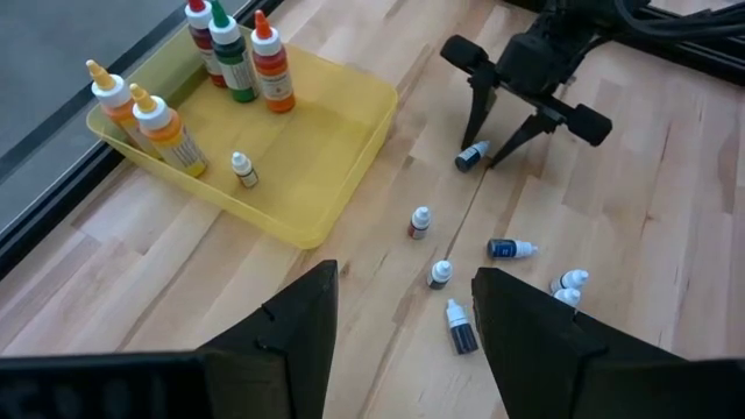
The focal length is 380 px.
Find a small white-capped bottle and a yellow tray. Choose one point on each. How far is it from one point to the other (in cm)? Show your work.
Small white-capped bottle: pixel (573, 279), depth ≈ 33.6 cm
Yellow tray: pixel (311, 147), depth ≈ 43.0 cm
Difference in the image plane ≈ 28.4 cm
Depth difference = 43.0 - 33.6 = 9.4 cm
Distance = √(difference in the image plane² + depth difference²) = √(28.4² + 9.4²) = 29.9 cm
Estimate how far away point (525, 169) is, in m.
0.430
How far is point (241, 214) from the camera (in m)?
0.374
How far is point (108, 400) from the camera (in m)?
0.036
